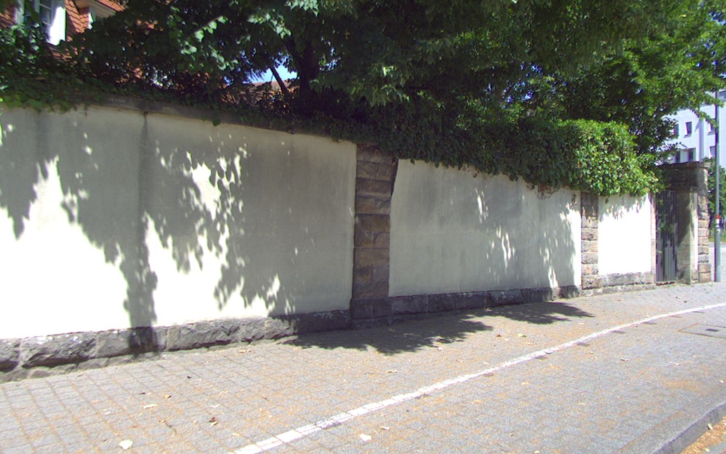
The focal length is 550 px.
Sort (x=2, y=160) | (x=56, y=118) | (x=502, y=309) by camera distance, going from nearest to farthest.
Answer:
(x=2, y=160), (x=56, y=118), (x=502, y=309)

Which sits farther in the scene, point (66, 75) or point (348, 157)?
point (348, 157)

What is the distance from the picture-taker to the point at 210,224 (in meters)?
5.66

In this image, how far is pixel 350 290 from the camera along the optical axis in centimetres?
689

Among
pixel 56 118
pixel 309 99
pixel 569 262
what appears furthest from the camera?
pixel 569 262

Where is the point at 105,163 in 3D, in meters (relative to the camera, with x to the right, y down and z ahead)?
(-2.39, -0.57, 4.93)

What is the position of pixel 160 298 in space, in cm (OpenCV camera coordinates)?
(-199, 68, 528)

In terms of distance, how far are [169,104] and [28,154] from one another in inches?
53.3

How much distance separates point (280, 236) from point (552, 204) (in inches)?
219

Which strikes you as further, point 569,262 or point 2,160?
point 569,262

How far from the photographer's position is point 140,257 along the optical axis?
203 inches

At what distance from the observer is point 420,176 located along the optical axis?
767cm

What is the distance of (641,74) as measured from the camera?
1178 centimetres

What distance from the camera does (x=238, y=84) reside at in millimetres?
5768

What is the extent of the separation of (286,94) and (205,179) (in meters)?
3.46

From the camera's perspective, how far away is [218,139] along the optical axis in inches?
225

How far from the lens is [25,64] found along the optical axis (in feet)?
15.5

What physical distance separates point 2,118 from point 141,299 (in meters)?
1.94

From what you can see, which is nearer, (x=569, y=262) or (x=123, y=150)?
(x=123, y=150)

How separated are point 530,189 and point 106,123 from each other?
6814mm

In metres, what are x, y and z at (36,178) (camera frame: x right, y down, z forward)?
(-2.82, -0.40, 4.54)

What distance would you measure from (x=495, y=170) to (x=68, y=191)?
6080 mm

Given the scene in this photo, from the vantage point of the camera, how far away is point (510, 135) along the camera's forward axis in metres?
9.20
